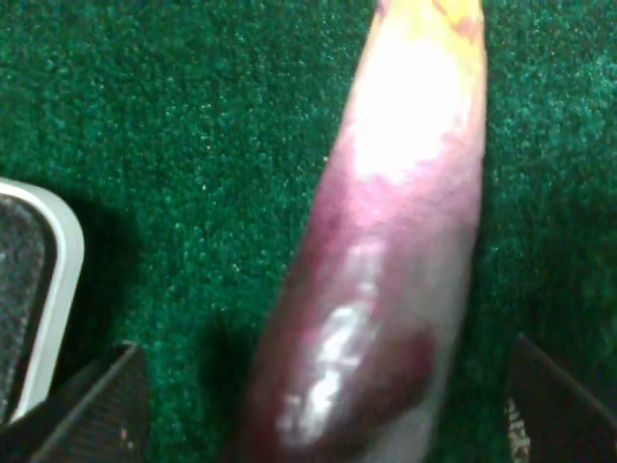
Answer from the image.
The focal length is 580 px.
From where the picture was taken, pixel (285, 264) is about 153 millimeters away.
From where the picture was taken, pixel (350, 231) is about 135 millimeters away.
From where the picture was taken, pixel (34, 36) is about 142 millimeters away.
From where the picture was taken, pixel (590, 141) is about 169 millimeters away.
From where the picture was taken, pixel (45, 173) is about 143 millimeters away.
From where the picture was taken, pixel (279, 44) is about 150 millimeters away.
